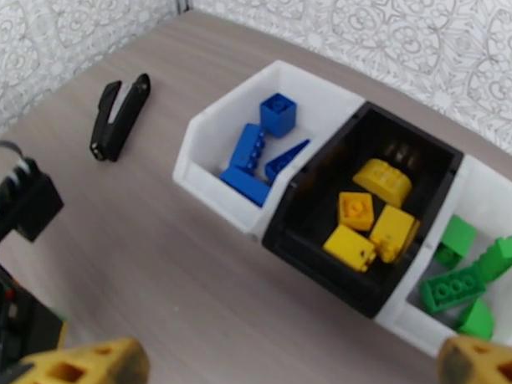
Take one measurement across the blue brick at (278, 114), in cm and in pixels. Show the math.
True span ~ 4.7 cm
Opposite edges: (265, 101), (292, 128)
Apparent span = sqrt((292 - 265)**2 + (128 - 101)**2) = 38 px
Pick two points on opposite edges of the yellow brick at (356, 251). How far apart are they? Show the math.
True span ~ 4.4 cm
Opposite edges: (331, 235), (371, 261)
Apparent span = sqrt((371 - 331)**2 + (261 - 235)**2) = 48 px
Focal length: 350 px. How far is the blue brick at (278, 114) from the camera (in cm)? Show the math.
Depth = focal length * true span / apparent span = 350 * 4.7 / 38 = 43.3 cm
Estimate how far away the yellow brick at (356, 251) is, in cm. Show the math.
Depth = focal length * true span / apparent span = 350 * 4.4 / 48 = 32.1 cm
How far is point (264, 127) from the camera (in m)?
0.42
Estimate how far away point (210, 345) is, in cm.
27.9
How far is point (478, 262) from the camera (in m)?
0.31
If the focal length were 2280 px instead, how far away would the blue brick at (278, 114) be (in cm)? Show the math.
Depth = focal length * true span / apparent span = 2280 * 4.7 / 38 = 282.0 cm
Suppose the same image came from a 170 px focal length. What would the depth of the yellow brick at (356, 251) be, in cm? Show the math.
Depth = focal length * true span / apparent span = 170 * 4.4 / 48 = 15.6 cm
